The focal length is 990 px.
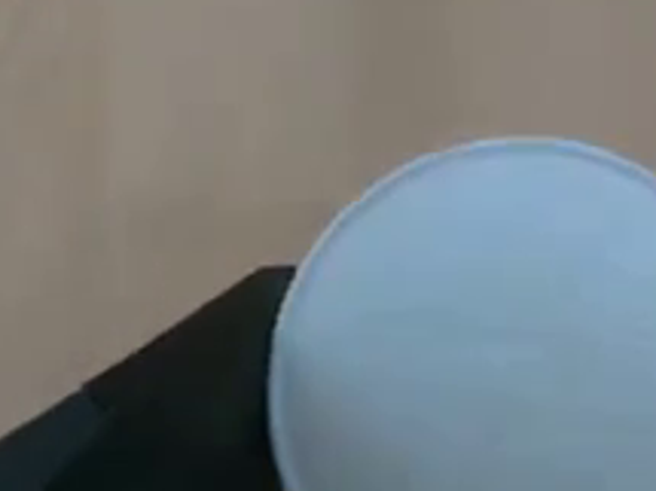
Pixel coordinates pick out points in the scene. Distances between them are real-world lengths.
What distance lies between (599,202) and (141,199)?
0.108 meters

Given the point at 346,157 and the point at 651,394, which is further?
the point at 346,157

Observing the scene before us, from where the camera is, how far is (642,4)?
0.177m

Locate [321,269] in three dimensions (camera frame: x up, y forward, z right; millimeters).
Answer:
(-2, 90, 0)

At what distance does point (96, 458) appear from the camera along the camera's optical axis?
69 mm

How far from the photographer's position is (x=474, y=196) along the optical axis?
89mm

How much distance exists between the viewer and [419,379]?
0.087 meters

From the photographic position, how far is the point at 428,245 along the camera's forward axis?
89 mm

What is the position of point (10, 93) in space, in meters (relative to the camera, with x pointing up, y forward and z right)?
(0.028, 0.183, -0.057)

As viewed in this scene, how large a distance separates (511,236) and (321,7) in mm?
105

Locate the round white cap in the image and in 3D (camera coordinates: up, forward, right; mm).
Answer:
(318, 391), at (-13, 88, -1)

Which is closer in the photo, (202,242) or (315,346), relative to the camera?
(315,346)

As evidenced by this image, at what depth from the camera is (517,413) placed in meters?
0.085

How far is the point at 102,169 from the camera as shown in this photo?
180 millimetres

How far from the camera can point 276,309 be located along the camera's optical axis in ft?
0.327

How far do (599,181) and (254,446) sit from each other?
1.60 inches

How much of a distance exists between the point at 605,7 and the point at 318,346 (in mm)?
116
